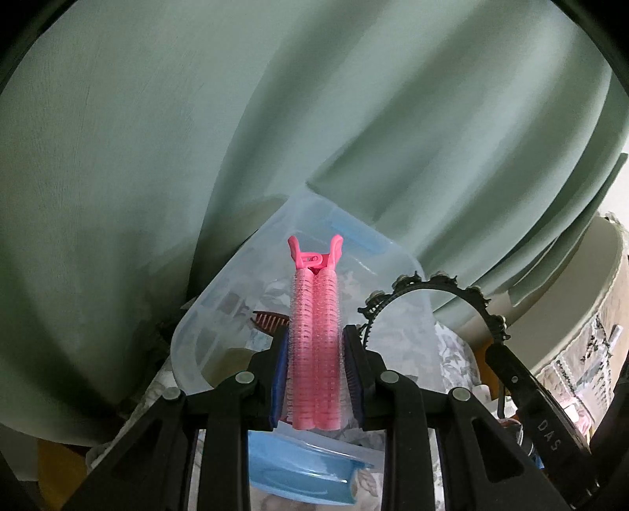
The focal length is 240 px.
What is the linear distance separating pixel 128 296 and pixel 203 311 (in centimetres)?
24.5

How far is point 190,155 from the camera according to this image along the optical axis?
22.6 cm

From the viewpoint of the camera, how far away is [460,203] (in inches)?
15.40

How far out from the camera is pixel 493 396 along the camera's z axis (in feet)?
1.326

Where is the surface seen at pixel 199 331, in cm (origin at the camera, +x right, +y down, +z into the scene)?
(-6.6, 3.6, 12.7)

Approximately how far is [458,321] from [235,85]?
2.237 ft

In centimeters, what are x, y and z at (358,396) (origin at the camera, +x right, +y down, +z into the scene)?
(1.6, 4.4, 7.4)

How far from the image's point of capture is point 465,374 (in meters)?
0.472

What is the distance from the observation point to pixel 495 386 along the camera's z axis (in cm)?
41.9

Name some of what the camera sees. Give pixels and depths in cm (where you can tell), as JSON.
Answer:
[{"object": "blue lid", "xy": [299, 472], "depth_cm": 11.4}, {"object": "clear bin", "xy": [397, 252]}, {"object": "dark red comb", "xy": [269, 320], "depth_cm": 33.5}, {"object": "pink roller clip", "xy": [315, 346], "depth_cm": 10.6}, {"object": "headband", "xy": [436, 283], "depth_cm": 16.5}]

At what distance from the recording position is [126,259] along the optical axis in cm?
23.7

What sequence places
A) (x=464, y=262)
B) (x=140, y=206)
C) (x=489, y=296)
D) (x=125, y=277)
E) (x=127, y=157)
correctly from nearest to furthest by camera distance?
(x=127, y=157) → (x=140, y=206) → (x=125, y=277) → (x=464, y=262) → (x=489, y=296)

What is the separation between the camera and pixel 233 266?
0.174 meters

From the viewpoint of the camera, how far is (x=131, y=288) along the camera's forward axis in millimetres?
275

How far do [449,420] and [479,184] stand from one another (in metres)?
0.457

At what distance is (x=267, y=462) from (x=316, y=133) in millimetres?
383

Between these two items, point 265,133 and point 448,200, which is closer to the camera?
point 265,133

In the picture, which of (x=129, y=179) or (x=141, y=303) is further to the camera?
(x=141, y=303)
